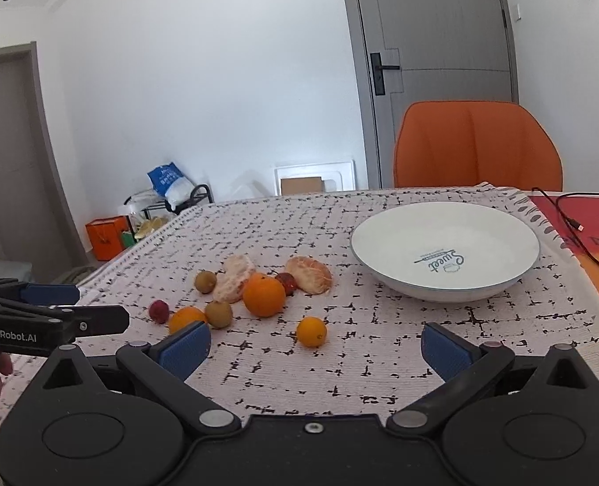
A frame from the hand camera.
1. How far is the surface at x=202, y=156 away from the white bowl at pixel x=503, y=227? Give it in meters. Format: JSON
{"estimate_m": 1.966}
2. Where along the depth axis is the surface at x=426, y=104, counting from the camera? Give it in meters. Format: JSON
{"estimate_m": 0.778}
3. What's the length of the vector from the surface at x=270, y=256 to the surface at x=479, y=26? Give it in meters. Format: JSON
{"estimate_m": 1.729}
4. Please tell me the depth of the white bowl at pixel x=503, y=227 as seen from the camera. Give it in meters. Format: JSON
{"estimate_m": 0.334}
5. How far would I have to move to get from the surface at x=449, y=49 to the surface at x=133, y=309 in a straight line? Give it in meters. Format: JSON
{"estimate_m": 1.779}
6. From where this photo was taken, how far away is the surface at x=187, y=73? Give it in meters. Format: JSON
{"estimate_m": 1.787}
